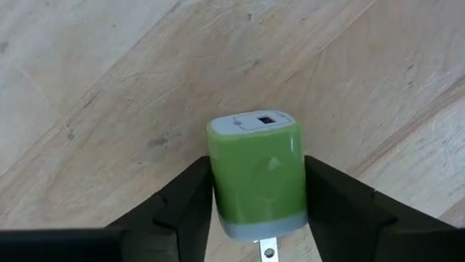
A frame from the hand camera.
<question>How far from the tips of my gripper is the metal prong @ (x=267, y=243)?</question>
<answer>28 millimeters away.</answer>
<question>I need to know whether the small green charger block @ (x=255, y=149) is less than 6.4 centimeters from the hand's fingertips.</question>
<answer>Yes</answer>
